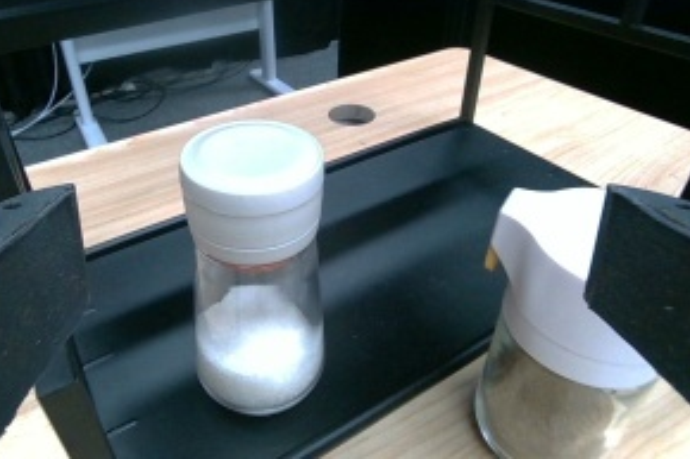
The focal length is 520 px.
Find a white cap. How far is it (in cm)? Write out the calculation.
Pixel: (253, 191)
Endpoints: (184, 192), (320, 192)
Span in pixels = 320 − 184 = 136 px
Actual span ≈ 5.1 cm
Distance = focal length × actual span ÷ span in pixels = 520 × 5.1 ÷ 136 = 19.5 cm
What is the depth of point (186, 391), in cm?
26.8
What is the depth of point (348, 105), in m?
0.570
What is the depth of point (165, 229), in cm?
37.2
